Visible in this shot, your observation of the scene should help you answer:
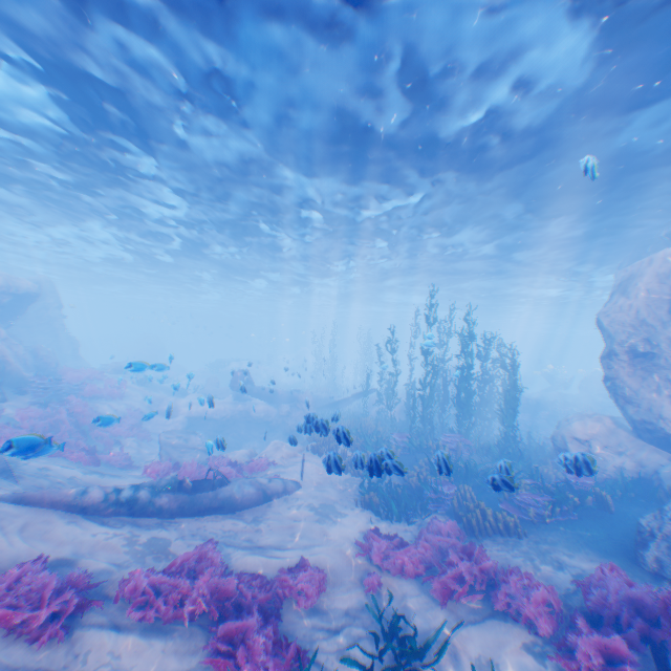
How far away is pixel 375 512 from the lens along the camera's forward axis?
36.7 ft

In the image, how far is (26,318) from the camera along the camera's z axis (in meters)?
27.1

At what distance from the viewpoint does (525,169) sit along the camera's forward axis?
1304 centimetres

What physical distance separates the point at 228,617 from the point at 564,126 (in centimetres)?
1550

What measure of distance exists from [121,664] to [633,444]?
51.4ft

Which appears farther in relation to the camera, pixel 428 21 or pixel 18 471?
pixel 18 471

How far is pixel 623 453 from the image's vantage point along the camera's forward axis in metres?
12.0

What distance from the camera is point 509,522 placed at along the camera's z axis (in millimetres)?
9273

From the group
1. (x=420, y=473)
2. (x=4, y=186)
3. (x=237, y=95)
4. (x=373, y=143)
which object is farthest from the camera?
(x=4, y=186)

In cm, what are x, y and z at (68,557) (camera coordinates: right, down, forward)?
(-521, 433, 655)

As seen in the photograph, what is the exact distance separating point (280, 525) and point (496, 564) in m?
5.79

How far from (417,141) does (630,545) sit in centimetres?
1317

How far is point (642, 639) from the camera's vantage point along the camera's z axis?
563 cm

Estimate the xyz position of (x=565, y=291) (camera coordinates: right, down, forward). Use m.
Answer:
(23.19, -4.39, 33.81)

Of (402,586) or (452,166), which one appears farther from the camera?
(452,166)

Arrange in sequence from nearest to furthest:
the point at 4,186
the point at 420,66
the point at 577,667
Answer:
the point at 577,667 < the point at 420,66 < the point at 4,186

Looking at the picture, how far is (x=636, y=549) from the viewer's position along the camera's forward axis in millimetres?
7543

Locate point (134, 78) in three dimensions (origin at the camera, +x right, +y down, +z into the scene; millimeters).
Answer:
(-5858, -7510, 9789)

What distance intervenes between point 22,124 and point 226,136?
7565 mm

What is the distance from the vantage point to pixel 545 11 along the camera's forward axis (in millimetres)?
7176

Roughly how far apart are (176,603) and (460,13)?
13.1 meters

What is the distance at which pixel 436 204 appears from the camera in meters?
16.6

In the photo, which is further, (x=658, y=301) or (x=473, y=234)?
(x=473, y=234)
